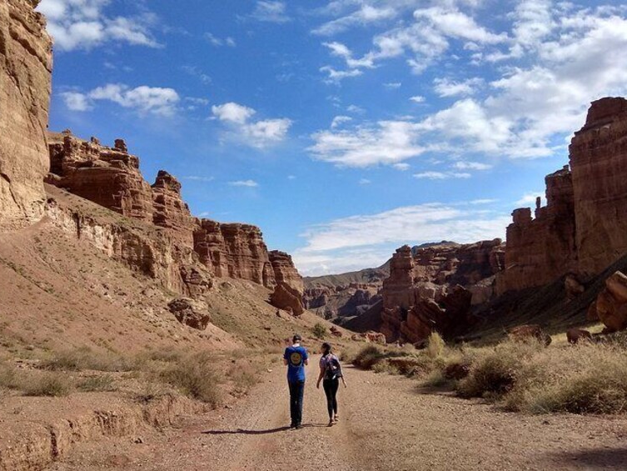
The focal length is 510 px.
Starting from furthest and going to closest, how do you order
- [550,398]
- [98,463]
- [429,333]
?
1. [429,333]
2. [550,398]
3. [98,463]

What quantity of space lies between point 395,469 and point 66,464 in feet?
15.2

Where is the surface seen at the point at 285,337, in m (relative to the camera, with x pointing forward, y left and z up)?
(63.18, 3.55, -12.67)

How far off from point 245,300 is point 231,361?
4511 centimetres

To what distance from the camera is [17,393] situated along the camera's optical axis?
988cm

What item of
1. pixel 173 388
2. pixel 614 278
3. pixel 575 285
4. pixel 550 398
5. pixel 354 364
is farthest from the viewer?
pixel 575 285

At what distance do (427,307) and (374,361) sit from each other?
31385mm

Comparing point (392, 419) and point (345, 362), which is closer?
point (392, 419)

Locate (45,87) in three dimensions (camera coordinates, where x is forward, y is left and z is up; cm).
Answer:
(3623, 1939, 1071)

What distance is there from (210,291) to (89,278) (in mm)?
28041

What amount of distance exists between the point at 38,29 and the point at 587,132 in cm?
4955

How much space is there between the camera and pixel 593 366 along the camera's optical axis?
32.2ft

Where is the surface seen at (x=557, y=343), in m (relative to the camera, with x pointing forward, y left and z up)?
(18.53, -8.79, -3.88)

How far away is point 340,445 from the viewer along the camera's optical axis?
8677mm

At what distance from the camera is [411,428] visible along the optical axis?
384 inches

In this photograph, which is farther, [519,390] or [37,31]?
[37,31]

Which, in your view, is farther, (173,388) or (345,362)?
(345,362)

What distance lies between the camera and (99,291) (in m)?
34.4

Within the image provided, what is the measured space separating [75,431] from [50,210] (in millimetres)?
31147

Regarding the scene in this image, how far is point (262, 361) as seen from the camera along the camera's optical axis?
32.4 metres

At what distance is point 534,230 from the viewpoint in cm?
6747

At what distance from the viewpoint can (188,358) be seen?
20.2 m

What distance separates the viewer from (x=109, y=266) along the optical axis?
1522 inches
